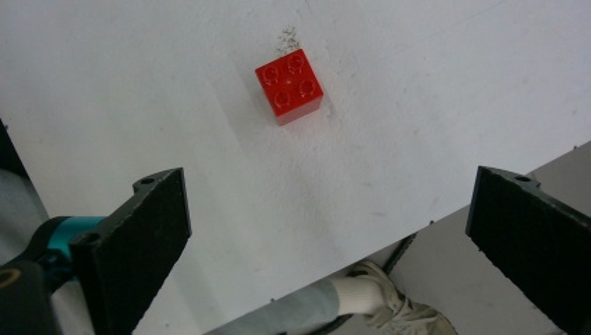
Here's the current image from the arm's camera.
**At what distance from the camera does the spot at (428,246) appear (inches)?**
approximately 32.0 inches

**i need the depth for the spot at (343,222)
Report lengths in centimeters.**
approximately 21.8 centimeters

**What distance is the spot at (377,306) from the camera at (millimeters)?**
approximately 700 millimeters

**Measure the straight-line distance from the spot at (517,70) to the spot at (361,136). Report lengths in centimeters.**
approximately 13.0 centimeters

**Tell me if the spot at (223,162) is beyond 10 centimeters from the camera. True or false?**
true

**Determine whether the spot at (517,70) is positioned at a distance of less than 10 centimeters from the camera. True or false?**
false

